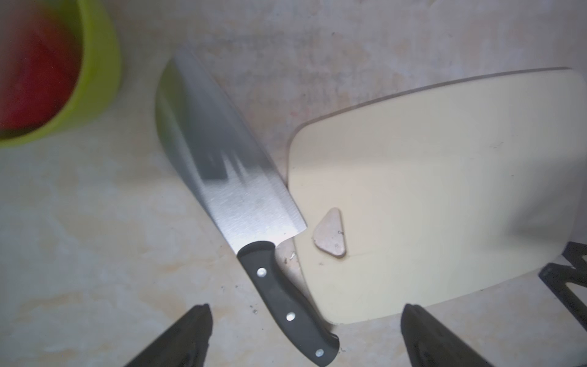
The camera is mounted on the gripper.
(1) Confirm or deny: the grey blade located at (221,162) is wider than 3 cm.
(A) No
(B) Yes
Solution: (B)
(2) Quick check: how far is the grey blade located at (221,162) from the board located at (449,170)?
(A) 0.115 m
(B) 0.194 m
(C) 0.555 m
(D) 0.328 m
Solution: (B)
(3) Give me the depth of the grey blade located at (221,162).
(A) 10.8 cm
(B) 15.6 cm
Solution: (B)
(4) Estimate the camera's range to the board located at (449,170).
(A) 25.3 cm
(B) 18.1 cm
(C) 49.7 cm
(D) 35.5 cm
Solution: (B)
